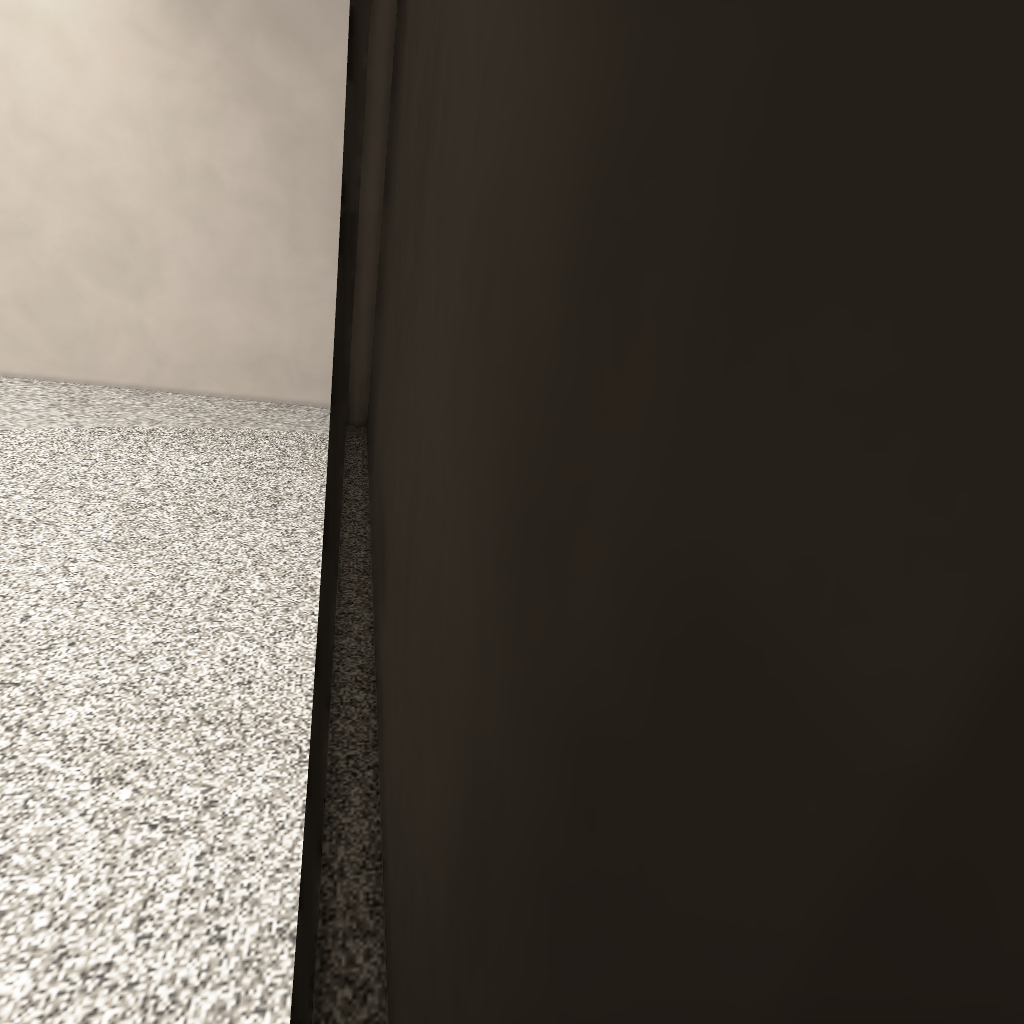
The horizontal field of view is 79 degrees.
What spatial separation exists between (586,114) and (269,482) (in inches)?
106.03

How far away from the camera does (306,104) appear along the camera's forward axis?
128.35 inches

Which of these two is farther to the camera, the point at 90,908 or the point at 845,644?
the point at 90,908

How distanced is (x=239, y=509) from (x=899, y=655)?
2.65 metres

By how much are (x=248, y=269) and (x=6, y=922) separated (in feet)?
10.86

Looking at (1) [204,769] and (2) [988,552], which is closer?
(2) [988,552]

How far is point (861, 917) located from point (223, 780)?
148.3cm

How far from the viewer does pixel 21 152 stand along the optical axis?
10.143 feet

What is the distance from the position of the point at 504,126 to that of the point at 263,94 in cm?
346.8

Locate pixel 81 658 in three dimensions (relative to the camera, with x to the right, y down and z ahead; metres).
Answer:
(-1.121, 0.381, 1.609)

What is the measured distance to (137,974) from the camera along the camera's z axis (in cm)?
99.6

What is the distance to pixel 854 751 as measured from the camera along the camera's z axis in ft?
0.48

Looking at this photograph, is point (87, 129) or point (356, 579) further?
point (87, 129)

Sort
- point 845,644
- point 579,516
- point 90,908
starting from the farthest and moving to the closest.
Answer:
point 90,908
point 579,516
point 845,644

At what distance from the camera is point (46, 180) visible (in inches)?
124.41

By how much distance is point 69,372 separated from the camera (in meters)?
3.55

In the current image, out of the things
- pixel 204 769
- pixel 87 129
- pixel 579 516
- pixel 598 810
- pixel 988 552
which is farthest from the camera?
pixel 87 129

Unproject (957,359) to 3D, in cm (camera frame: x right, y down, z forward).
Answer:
(9.1, -3.1, 12.6)

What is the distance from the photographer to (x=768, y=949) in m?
0.17

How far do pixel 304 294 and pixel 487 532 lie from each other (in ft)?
11.79

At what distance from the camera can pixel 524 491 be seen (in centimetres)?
42.2

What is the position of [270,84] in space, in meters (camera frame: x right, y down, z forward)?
(-1.247, -2.207, 3.192)

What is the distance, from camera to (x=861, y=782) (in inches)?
5.64
